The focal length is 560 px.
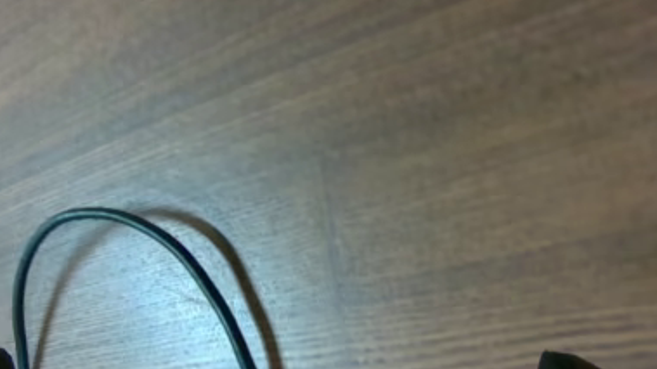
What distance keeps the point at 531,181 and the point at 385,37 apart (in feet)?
0.251

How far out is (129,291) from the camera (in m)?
0.260

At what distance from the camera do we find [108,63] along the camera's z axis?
0.288 meters

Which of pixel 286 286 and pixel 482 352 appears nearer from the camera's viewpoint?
pixel 482 352

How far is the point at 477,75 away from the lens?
199mm

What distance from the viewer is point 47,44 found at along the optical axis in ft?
1.033

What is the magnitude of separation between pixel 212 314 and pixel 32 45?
0.680 ft

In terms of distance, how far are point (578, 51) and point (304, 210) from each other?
0.363ft

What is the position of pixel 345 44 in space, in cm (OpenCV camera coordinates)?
(0.7, -5.6, 22.4)

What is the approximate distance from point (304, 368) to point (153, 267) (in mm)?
88

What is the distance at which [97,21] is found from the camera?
29.6 cm

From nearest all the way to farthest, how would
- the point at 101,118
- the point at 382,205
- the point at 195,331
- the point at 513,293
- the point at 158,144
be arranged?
the point at 513,293 → the point at 382,205 → the point at 195,331 → the point at 158,144 → the point at 101,118

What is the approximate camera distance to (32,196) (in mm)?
303

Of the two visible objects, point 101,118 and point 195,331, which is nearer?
point 195,331

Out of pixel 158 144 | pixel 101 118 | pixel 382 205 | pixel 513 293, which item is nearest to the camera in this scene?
pixel 513 293

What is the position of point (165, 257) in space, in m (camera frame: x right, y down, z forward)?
(-0.075, 0.033, 0.252)

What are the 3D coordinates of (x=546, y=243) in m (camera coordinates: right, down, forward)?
(0.068, 0.018, 0.182)

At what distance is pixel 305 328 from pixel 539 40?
0.132 metres

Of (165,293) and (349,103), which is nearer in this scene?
(349,103)

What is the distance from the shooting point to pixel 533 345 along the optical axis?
0.590ft

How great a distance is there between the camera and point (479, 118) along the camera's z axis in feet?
0.645

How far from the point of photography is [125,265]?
0.263 meters

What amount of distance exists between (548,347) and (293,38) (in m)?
0.150
